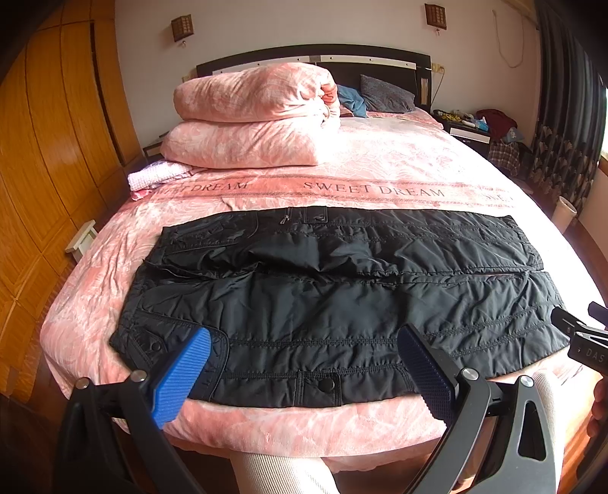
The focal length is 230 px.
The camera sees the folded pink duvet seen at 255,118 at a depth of 66.0 cm.
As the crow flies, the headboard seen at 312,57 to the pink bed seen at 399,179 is 147.5 cm.
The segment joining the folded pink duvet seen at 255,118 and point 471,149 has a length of 114.7 cm.
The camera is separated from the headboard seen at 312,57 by 130.1 cm.
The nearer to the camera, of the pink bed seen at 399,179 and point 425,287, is point 425,287.
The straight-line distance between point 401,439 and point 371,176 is 66.9 cm.
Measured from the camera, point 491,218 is 46.8 cm away.
